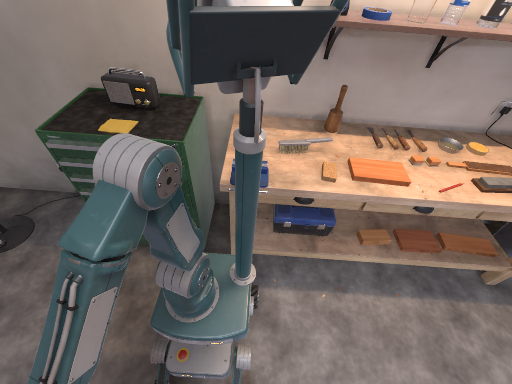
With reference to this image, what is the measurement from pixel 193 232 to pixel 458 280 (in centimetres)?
210.5

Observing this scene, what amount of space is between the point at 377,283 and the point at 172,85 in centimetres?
187.1

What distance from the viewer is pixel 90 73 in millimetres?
1334

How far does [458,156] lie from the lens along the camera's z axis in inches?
50.93

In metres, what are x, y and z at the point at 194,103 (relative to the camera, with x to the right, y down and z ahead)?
(-0.350, -0.504, 1.354)

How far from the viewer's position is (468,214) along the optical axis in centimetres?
119.7

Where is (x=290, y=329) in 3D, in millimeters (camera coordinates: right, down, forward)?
(212, 843, 1457)

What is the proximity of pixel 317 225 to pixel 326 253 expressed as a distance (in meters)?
0.195

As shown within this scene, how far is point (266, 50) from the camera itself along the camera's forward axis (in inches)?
11.88

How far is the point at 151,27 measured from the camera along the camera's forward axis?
1159 mm

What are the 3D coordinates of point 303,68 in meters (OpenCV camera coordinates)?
(0.072, -0.188, 0.361)

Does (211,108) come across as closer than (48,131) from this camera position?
No

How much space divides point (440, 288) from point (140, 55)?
7.955ft

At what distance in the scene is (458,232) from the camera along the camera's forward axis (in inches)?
68.39

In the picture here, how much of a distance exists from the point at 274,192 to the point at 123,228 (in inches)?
31.23

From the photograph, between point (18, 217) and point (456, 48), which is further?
point (18, 217)

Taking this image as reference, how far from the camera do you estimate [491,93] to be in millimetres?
1311

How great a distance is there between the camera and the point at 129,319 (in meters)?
1.441

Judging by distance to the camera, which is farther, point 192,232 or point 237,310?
point 237,310

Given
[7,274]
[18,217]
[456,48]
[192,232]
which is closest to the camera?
[192,232]

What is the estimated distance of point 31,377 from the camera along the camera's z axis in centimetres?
30.6

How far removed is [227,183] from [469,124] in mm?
1530

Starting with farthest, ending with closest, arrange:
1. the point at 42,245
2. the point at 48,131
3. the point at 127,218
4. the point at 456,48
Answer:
the point at 42,245 → the point at 456,48 → the point at 48,131 → the point at 127,218
